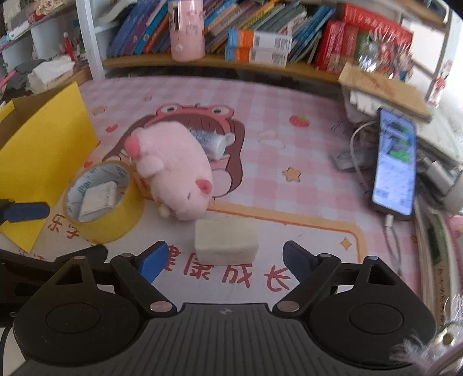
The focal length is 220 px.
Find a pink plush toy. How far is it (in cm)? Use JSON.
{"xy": [169, 157], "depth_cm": 19.7}
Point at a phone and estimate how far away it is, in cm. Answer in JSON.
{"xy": [393, 195], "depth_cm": 21.9}
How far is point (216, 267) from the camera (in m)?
0.196
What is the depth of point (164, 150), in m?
0.197
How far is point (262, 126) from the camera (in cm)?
33.8
